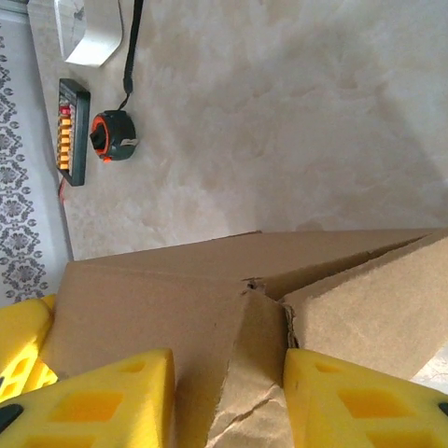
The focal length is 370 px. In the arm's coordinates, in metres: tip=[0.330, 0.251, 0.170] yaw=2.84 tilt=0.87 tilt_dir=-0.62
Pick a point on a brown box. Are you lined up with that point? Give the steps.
Brown box: pixel (375, 299)
Going straight down, the gripper lands at: (234, 366)
Gap right in the picture ≈ 0.010 m
Gap up in the picture ≈ 0.006 m
Picture right, in the arm's axes = (cos(yaw), sin(yaw)) = (cos(2.84), sin(2.84)) = (-0.955, 0.297)
Picture up, in the arm's axes = (-sin(yaw), cos(yaw)) = (-0.297, -0.955)
Move = gap right * picture right + gap up * picture up = 0.010 * (-0.955, 0.297) + 0.006 * (-0.297, -0.955) = (-0.011, -0.003) m
New position = tip + move = (0.330, 0.251) + (-0.011, -0.003) = (0.319, 0.248) m
Distance to move = sqrt((-0.011)^2 + (-0.003)^2) = 0.011 m
Lined up (within 0.02 m)? 0.011 < 0.02, so yes
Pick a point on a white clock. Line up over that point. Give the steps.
White clock: pixel (89, 23)
Going straight down, the gripper lands at: (234, 366)
Gap right in the picture ≈ -0.349 m
Gap up in the picture ≈ 0.186 m
Picture right, in the arm's axes = (cos(yaw), sin(yaw)) = (cos(2.84), sin(2.84)) = (-0.955, 0.297)
Picture up, in the arm's axes = (-sin(yaw), cos(yaw)) = (-0.297, -0.955)
Move = gap right * picture right + gap up * picture up = -0.349 * (-0.955, 0.297) + 0.186 * (-0.297, -0.955) = (0.278, -0.281) m
New position = tip + move = (0.330, 0.251) + (0.278, -0.281) = (0.608, -0.030) m
Distance to move = sqrt(0.278^2 + (-0.281)^2) = 0.395 m
Lined up before moving (within 0.02 m)? 0.395 >= 0.02, so no
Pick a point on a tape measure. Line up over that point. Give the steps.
Tape measure: pixel (114, 140)
Going straight down, the gripper lands at: (234, 366)
Gap right in the picture ≈ -0.331 m
Gap up in the picture ≈ 0.066 m
Picture right, in the arm's axes = (cos(yaw), sin(yaw)) = (cos(2.84), sin(2.84)) = (-0.955, 0.297)
Picture up, in the arm's axes = (-sin(yaw), cos(yaw)) = (-0.297, -0.955)
Move = gap right * picture right + gap up * picture up = -0.331 * (-0.955, 0.297) + 0.066 * (-0.297, -0.955) = (0.297, -0.161) m
New position = tip + move = (0.330, 0.251) + (0.297, -0.161) = (0.627, 0.090) m
Distance to move = sqrt(0.297^2 + (-0.161)^2) = 0.338 m
Lined up before moving (within 0.02 m)? 0.338 >= 0.02, so no
